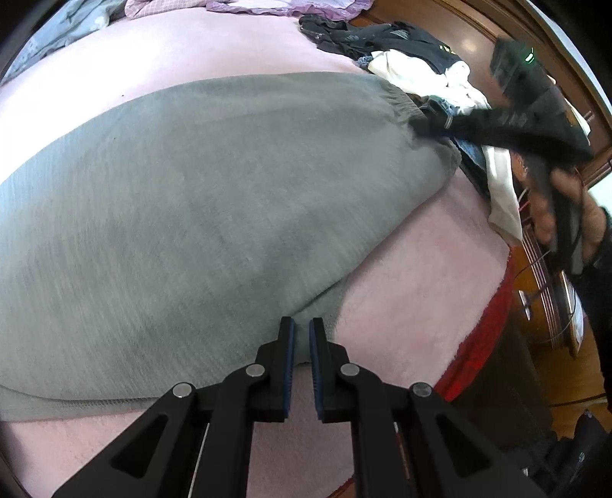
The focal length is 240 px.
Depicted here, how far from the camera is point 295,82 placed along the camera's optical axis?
0.18 meters

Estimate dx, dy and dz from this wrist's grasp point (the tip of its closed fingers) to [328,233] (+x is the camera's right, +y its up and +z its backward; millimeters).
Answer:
(16, 52, -2)

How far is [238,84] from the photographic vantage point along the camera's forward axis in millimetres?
156

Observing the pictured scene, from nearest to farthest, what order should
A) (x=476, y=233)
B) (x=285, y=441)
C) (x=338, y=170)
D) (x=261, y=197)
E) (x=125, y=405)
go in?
1. (x=125, y=405)
2. (x=285, y=441)
3. (x=261, y=197)
4. (x=338, y=170)
5. (x=476, y=233)

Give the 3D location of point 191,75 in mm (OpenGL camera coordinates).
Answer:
(-101, 173, -147)

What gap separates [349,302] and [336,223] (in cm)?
4.6

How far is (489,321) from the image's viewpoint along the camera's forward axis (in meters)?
0.16

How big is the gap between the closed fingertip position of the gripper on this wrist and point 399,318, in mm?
61

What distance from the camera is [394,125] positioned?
204 mm

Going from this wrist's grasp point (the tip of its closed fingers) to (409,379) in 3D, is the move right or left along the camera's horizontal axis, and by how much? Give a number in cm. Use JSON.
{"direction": "right", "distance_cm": 6.7}

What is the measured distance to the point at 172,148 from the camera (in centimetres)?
12.0

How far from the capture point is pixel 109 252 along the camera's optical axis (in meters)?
0.09

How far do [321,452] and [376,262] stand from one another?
117 millimetres

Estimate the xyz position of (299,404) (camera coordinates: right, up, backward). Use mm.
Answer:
(-1, -69, -101)

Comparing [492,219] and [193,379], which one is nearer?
[193,379]

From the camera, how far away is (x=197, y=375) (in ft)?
0.29

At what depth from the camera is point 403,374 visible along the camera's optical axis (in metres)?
0.12

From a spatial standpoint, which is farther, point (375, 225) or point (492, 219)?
point (492, 219)

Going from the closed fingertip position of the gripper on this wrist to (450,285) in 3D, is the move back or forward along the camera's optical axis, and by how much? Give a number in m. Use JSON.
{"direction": "forward", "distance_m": 0.029}

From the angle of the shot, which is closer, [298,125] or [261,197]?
[261,197]

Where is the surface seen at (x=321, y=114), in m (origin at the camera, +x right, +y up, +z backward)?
(0.017, 0.125, -0.170)

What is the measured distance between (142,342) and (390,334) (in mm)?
132

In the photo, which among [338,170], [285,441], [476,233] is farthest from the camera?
[476,233]

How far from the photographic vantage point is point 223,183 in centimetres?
12.4

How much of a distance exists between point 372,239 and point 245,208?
79 millimetres

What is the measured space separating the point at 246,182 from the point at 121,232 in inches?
3.02
